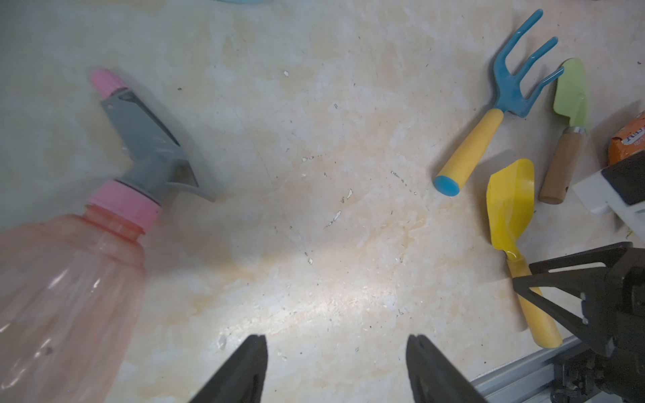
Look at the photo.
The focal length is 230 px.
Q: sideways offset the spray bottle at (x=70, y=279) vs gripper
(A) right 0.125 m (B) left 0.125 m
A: (B) left 0.125 m
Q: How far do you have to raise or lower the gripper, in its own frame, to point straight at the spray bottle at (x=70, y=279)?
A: Up 0.011 m.
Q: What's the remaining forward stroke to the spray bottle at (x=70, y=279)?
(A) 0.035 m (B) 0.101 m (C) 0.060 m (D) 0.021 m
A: (D) 0.021 m
